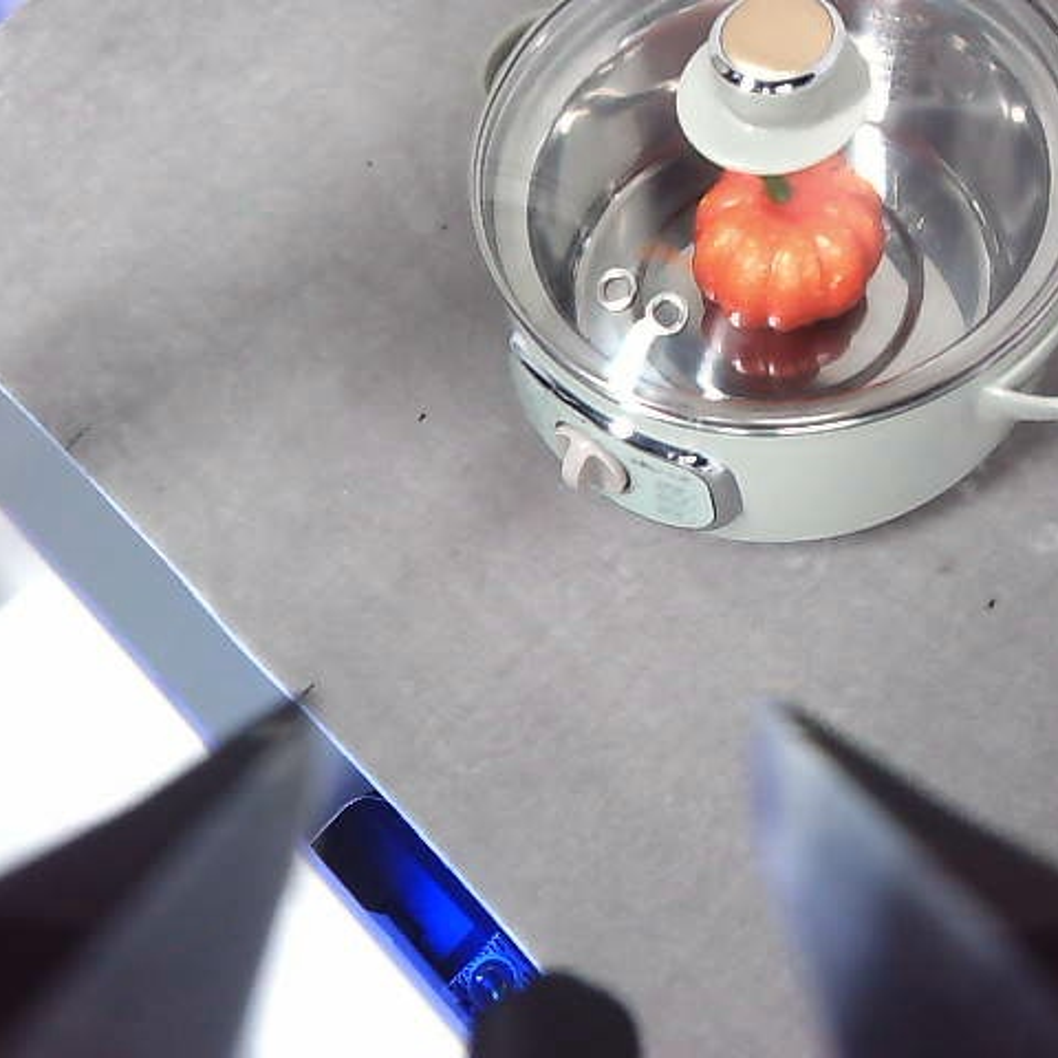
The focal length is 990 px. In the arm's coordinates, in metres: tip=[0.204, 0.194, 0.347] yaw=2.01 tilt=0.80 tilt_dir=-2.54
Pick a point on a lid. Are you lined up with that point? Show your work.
Lid: pixel (576, 166)
Spot straight below the gripper: (658, 886)
Offset right in the image ≈ -0.020 m
Offset up in the image ≈ 0.313 m
Image right, in the arm's axes = (cos(yaw), sin(yaw)) = (cos(2.01), sin(2.01)) = (-0.425, 0.905)
Image up, in the arm's axes = (-sin(yaw), cos(yaw)) = (-0.905, -0.425)
Move = offset right × image right + offset up × image up = -0.020 × (-0.425, 0.905) + 0.313 × (-0.905, -0.425) = (-0.275, -0.151) m
Target = tip + move = (0.204, 0.194) + (-0.275, -0.151) = (-0.071, 0.043) m
Length of the move = √((-0.275)² + (-0.151)²) = 0.314 m
Lined up (within 0.02 m)? 0.314 ≥ 0.02, so no
